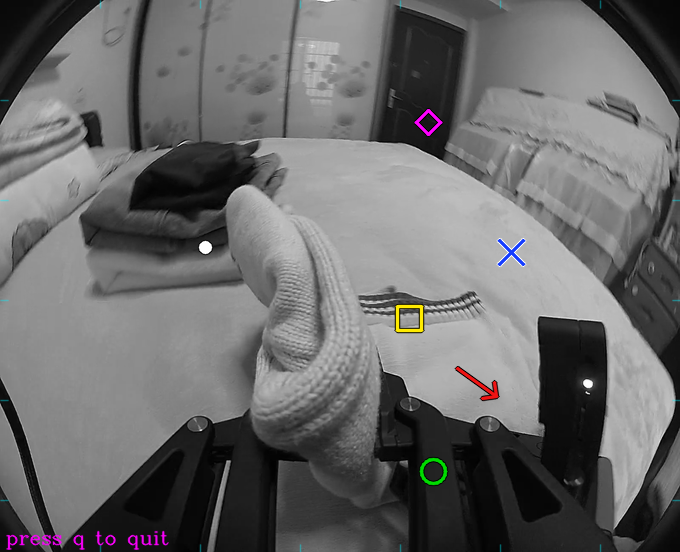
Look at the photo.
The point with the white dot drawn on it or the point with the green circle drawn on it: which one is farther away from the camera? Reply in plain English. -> It's the point with the white dot drawn on it.
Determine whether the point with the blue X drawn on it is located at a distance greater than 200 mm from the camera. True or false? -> true
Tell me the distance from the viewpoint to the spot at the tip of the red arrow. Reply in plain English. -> Roughly 183 mm from the viewpoint.
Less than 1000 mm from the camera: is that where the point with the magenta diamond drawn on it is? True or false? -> false
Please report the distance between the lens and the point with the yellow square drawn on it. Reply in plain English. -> The point with the yellow square drawn on it sits about 250 mm away.
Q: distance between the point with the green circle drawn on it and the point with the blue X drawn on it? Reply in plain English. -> Close to 492 mm.
